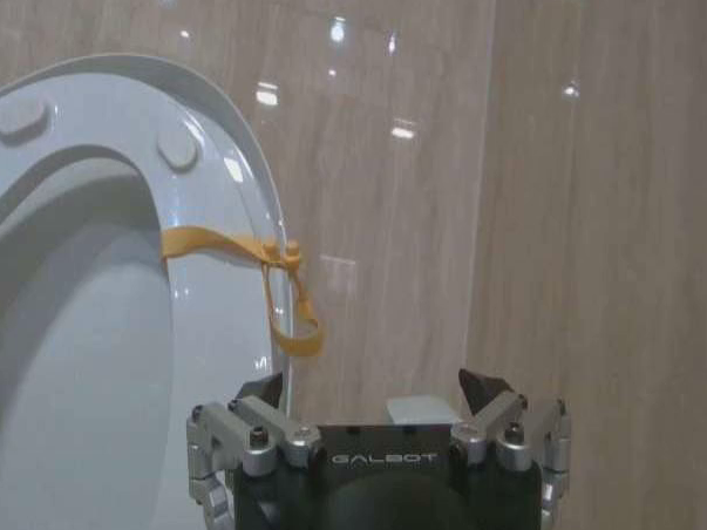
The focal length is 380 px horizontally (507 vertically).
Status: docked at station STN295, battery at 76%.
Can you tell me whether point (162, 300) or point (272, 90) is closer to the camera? point (162, 300)
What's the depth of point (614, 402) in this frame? around 14.8 inches
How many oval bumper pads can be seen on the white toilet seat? There are two oval bumper pads in view.
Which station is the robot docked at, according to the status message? The robot is docked at station STN295.
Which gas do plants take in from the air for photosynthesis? Carbon dioxide
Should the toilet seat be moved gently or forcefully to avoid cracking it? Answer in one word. Gently
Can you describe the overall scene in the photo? A white toilet seat with a yellow-orange band looped around its side fills the left of the view. Behind it is a glossy beige surface with a wood-like grain and bright light reflections. A black and grey robotic gripper reaches in from the bottom.
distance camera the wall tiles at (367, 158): around 26.6 inches
